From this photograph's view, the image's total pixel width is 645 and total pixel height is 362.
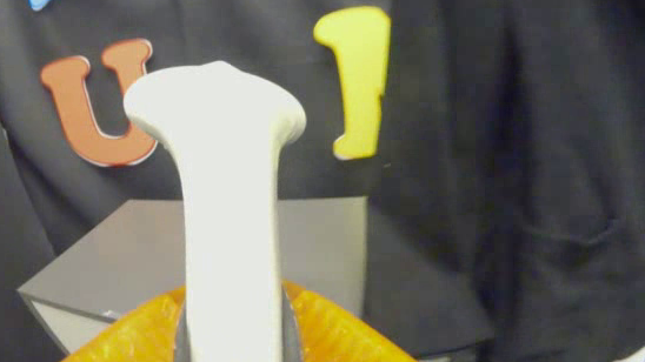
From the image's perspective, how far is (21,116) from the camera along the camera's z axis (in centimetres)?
60.2

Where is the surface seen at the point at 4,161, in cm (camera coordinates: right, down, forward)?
(-68.5, -2.5, 61.2)

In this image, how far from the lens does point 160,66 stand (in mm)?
619

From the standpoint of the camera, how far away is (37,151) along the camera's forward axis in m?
0.64

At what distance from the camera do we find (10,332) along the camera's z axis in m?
0.58

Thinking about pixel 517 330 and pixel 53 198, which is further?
pixel 53 198

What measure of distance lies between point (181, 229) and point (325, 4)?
488 millimetres

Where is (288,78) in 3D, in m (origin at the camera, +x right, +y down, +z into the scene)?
(-0.056, -0.208, 0.647)

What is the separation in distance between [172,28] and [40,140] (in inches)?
15.88

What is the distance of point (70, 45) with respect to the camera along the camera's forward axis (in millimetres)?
580

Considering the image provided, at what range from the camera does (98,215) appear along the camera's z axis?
732mm

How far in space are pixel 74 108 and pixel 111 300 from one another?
515 millimetres

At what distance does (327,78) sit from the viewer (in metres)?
0.65

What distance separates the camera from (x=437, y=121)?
0.27 meters

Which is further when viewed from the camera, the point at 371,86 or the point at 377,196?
the point at 371,86

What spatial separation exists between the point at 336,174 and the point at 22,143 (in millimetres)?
672

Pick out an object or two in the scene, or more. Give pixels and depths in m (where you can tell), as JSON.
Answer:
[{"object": "garment steamer", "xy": [232, 225]}, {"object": "grey box", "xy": [119, 265], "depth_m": 0.406}, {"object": "black buttoned jacket", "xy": [536, 95], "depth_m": 0.213}]

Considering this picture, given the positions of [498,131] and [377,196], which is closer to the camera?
[498,131]
